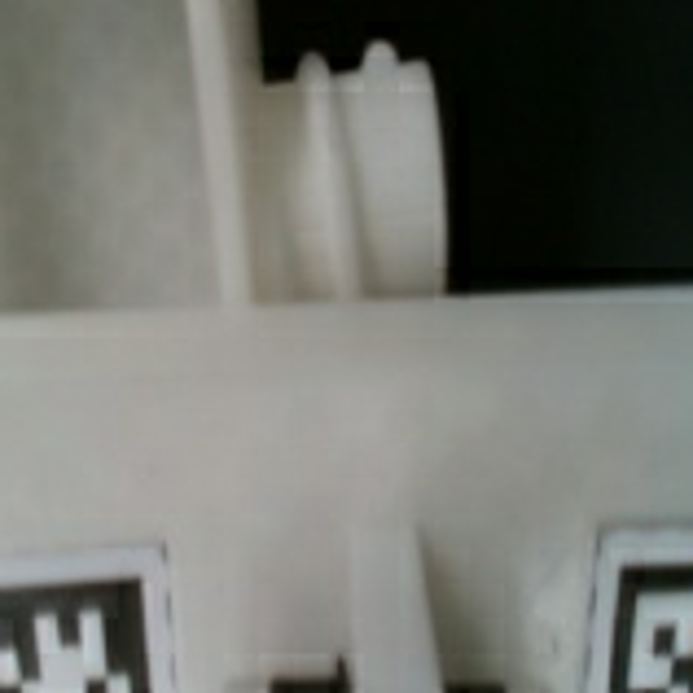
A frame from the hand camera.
Camera distance of the point at (651, 230)? Use a full sentence.
The point at (651, 230) is at a depth of 0.132 m.
Distance from camera to the point at (111, 243) minus distance to the point at (129, 673): what is it? Use a full sentence.
The point at (111, 243) is more remote from the camera than the point at (129, 673) by 0.053 m.
What distance is there between the point at (651, 230) and the point at (524, 28)? Use a full sentence.
As the crow flies, the point at (651, 230) to the point at (524, 28) is 0.034 m.
What distance separates the point at (138, 418) from the camera? Use a full sentence.
The point at (138, 418) has a depth from the camera of 0.068 m.
